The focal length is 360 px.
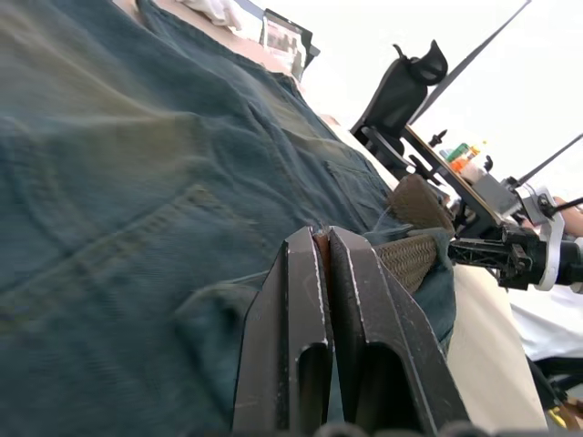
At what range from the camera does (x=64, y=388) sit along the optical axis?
99 mm

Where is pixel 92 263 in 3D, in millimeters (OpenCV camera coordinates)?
(-73, 17, 131)

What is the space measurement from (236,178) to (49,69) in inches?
4.76

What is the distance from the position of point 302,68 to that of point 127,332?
1.196m

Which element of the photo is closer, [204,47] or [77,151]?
[77,151]

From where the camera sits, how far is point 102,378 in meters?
0.106

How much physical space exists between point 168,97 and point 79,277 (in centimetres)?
17.3

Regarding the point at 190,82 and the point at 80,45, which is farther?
the point at 190,82

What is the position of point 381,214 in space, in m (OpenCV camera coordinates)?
(0.099, -0.004, 0.397)

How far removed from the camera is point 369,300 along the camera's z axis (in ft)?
0.213

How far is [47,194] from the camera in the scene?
0.138 metres

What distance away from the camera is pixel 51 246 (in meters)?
0.126

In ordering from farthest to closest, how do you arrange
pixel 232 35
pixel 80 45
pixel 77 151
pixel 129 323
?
pixel 232 35 → pixel 80 45 → pixel 77 151 → pixel 129 323

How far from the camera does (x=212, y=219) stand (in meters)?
0.197

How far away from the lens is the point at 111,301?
0.411 ft

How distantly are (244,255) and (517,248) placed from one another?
310mm

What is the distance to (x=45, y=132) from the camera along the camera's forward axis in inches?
6.06

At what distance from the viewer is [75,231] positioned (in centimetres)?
13.6

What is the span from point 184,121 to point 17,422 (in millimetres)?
196

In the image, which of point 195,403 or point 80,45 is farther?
point 80,45

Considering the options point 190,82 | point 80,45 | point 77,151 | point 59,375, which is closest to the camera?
point 59,375

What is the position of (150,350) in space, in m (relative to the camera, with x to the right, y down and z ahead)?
(-0.048, 0.045, 0.121)
